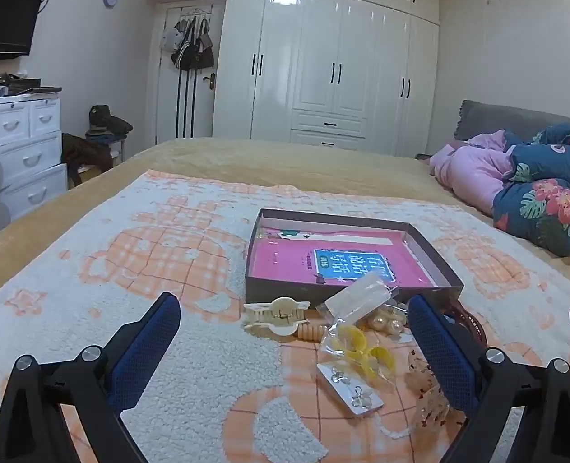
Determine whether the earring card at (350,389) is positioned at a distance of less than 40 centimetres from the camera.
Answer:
yes
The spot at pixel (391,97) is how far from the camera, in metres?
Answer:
2.550 metres
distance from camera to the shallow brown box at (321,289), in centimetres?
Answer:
31.7 centimetres
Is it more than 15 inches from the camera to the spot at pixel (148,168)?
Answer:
yes
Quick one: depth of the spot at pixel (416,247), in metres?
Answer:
0.485 metres
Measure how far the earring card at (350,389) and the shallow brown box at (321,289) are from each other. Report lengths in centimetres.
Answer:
13.0 centimetres
